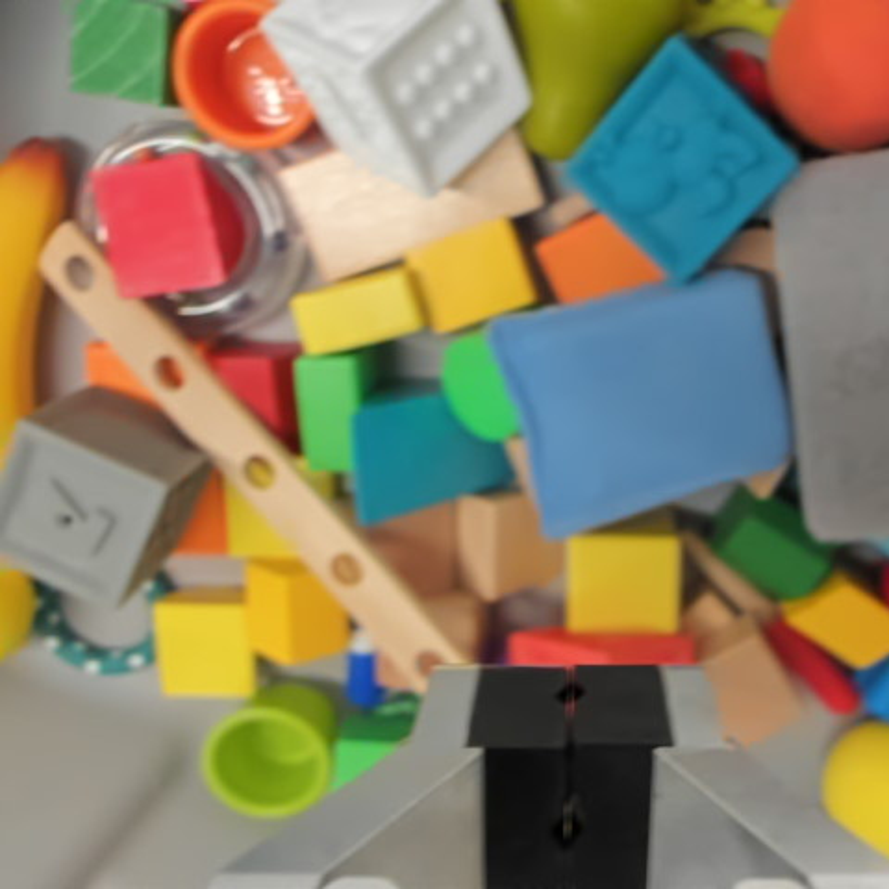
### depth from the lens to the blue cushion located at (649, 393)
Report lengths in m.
0.317 metres

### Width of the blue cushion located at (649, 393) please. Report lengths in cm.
8.6 centimetres

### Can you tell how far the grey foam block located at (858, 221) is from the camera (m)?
0.307 metres

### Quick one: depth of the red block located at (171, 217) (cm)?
33.8 centimetres

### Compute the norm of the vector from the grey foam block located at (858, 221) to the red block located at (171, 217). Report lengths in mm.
223 millimetres

